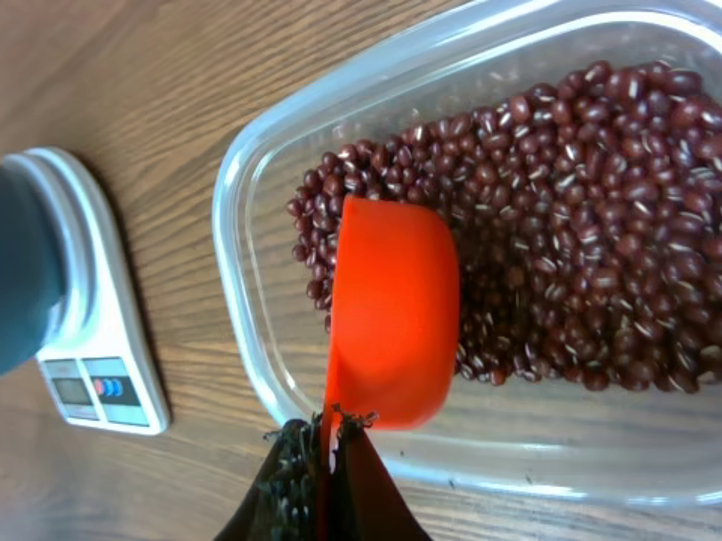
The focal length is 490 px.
> So is the surface at (470,483) further from the camera than 50 cm, would you say?
a. No
b. Yes
a
> Give me the depth of the surface at (173,298).
a. 58 cm
b. 31 cm
b
> Taking depth into account, what's the distance between the surface at (173,298) and the surface at (470,483)?
a. 14 cm
b. 32 cm
c. 21 cm
d. 49 cm
c
> The surface at (173,415) or the surface at (441,484), which one's closer?
a. the surface at (173,415)
b. the surface at (441,484)
b
> depth of the surface at (491,266)
a. 32 cm
b. 16 cm
b
> Is the surface at (420,448) at a shallower depth than the surface at (2,60)?
a. No
b. Yes
b
> How far apart, point to point, are the surface at (420,448) and the surface at (2,60)?
a. 23 cm
b. 165 cm
c. 45 cm
d. 86 cm
c
